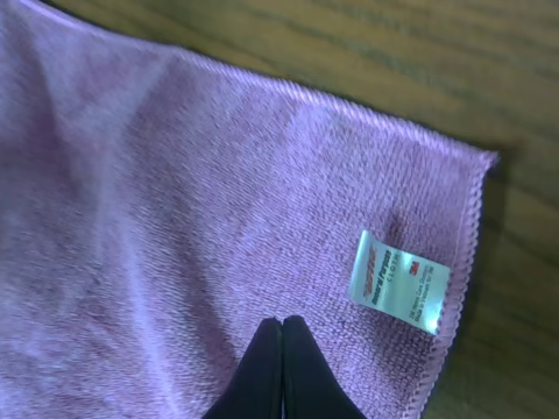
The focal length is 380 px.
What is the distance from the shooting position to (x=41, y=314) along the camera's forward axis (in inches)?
6.28

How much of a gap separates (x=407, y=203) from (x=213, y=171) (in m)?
0.073

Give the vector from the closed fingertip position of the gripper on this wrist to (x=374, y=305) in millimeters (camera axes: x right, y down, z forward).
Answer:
(31, -3, 28)

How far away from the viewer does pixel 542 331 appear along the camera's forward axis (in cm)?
10.9

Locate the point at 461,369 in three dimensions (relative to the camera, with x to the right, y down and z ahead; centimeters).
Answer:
(5.6, 4.9, 11.5)

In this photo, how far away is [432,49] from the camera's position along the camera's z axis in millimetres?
125

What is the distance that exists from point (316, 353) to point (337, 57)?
10.4 cm

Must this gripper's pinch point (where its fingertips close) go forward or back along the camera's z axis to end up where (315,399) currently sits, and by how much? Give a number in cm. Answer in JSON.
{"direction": "back", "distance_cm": 3.8}

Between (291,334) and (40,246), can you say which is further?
(40,246)

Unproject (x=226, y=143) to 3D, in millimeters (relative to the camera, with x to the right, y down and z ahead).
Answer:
(-21, -26, 147)

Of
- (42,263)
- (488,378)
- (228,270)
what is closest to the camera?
(488,378)

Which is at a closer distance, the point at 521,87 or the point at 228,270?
the point at 521,87

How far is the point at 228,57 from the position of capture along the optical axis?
0.492 ft

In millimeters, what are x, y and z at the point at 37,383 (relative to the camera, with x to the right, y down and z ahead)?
(-101, 73, 156)

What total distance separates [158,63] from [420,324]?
143 mm

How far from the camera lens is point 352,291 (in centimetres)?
12.5

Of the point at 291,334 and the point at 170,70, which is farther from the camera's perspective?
the point at 170,70

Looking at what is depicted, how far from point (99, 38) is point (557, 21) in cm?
17.9

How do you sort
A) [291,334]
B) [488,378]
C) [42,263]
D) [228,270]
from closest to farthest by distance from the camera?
[291,334], [488,378], [228,270], [42,263]

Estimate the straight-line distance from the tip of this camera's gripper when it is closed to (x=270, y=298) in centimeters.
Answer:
3.9

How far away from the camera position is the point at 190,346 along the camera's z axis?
138mm

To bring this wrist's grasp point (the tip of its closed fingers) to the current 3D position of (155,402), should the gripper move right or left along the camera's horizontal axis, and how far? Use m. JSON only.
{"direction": "left", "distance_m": 0.046}

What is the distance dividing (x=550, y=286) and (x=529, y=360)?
0.022 metres

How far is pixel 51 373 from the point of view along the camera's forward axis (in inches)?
6.12

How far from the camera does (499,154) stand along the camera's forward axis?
11.6 cm

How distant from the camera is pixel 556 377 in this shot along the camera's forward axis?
107 mm

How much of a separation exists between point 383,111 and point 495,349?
0.082 meters
